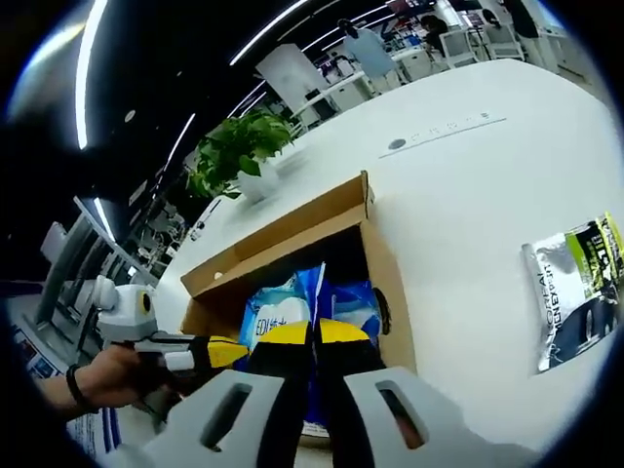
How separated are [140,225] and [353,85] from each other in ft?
20.58

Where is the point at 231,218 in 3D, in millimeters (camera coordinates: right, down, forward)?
(-325, -46, 777)

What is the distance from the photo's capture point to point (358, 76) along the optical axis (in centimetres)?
230.6

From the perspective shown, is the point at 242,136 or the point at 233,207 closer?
the point at 242,136

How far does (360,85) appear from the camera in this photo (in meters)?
2.41

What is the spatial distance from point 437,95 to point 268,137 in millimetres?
536

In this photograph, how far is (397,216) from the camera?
0.848 feet

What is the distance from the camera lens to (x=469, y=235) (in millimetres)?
172

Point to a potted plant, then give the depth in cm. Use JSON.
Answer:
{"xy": [239, 156], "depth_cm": 54.1}

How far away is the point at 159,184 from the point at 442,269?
6783mm

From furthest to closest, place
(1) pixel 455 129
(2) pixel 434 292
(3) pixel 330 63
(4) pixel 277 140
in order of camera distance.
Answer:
(3) pixel 330 63
(4) pixel 277 140
(1) pixel 455 129
(2) pixel 434 292

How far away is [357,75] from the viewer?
7.653ft

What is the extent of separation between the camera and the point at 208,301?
279 mm

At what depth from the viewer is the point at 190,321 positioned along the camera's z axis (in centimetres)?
25.3

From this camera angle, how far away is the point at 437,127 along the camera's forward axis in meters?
0.33

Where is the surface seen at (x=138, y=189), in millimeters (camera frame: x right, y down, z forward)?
(-5180, -1212, 4402)

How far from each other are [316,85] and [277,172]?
5.03 meters

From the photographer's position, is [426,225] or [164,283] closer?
[426,225]
